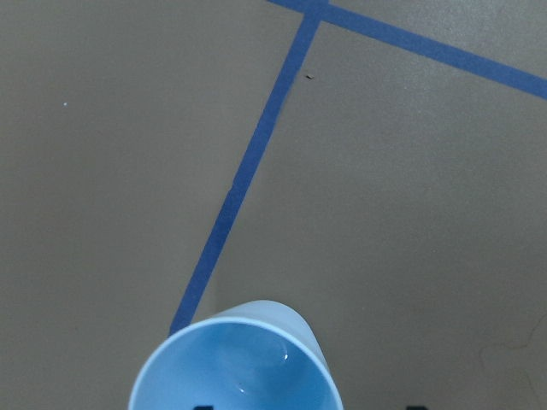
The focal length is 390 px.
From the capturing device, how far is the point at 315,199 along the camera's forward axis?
0.220 m

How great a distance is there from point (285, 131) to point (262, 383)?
0.456 ft

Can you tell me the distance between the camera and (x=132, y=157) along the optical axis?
0.762 feet

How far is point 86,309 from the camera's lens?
23.2 cm

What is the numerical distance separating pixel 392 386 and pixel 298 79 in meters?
0.176

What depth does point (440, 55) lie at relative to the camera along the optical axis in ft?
0.707

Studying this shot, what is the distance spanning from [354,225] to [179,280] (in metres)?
0.104

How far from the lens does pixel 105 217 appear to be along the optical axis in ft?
0.763

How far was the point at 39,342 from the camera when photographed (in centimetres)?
23.4

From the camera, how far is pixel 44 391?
0.762ft

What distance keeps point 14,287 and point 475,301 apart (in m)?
0.265

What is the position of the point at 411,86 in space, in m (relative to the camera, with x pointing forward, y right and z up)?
(0.217, 0.076, 0.064)

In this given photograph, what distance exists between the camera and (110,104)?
0.235 meters

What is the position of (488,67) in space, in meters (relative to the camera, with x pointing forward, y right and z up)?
(0.212, 0.116, 0.074)

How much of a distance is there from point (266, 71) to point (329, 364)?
0.550 feet

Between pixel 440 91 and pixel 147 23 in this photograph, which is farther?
pixel 147 23

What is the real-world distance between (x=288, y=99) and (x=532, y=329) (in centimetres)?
17.9

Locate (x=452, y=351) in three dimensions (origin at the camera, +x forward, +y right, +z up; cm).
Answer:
(20.8, 9.5, -7.8)

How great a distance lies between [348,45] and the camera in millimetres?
221

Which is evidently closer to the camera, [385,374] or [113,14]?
[385,374]
